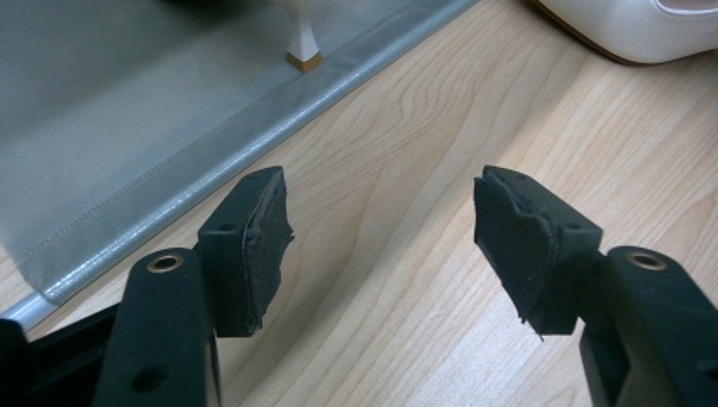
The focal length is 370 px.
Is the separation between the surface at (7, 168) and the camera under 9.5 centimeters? No.
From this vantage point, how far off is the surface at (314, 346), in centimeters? Roughly 16.0 centimeters.
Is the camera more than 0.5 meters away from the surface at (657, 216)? No.
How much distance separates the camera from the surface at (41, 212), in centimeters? It's 17.0 centimeters away.
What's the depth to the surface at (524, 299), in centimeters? I'd estimate 8.6 centimeters.
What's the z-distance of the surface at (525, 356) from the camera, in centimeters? Roughly 16.7 centimeters.
